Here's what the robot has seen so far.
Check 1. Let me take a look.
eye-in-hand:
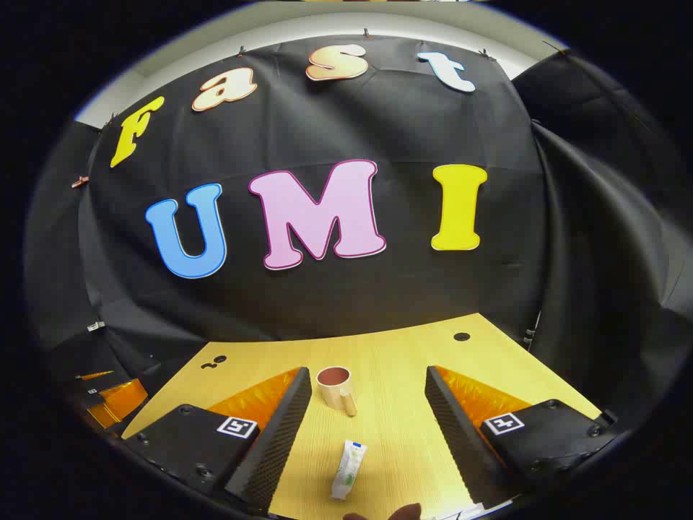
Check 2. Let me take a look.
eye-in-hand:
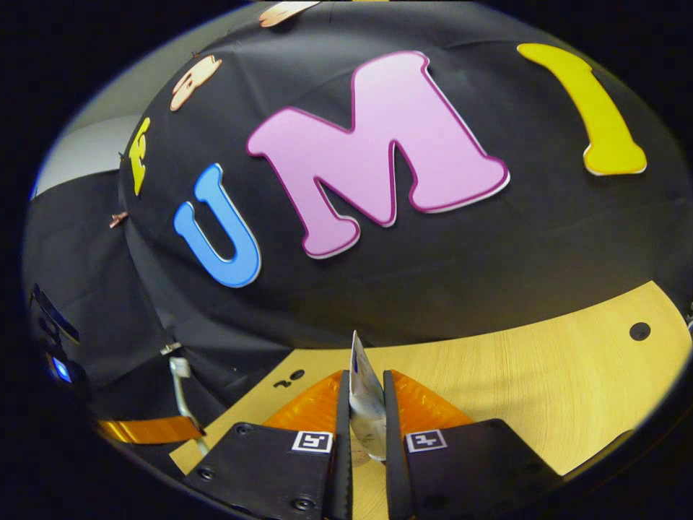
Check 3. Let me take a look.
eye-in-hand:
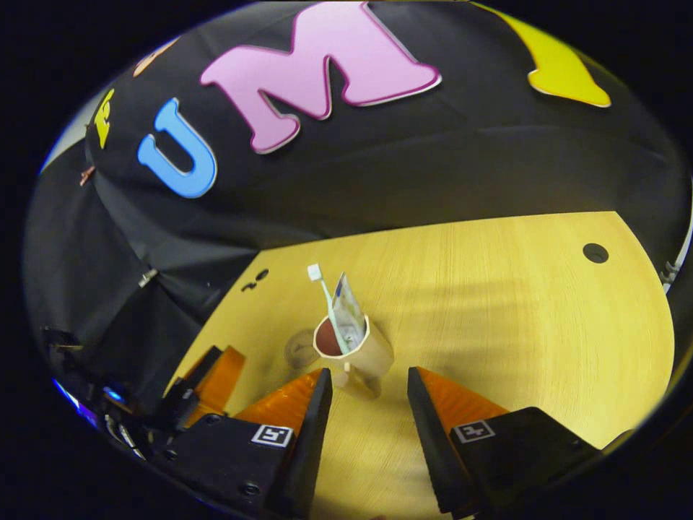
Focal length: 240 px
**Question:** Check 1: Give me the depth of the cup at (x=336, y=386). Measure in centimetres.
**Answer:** 39.3 cm

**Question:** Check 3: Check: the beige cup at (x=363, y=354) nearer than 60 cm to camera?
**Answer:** yes

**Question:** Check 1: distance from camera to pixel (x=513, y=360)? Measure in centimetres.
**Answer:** 43.0 cm

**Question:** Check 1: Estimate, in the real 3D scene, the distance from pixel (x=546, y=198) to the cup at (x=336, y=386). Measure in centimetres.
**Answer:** 96.3 cm

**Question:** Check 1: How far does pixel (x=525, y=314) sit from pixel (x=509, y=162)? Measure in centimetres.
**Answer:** 70.2 cm

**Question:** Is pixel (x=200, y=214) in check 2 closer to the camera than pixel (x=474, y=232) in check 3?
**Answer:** no

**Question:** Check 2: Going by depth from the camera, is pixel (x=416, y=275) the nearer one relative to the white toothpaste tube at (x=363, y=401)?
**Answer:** no

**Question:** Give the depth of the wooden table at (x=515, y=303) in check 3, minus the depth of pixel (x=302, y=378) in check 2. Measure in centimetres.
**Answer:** -33.3 cm

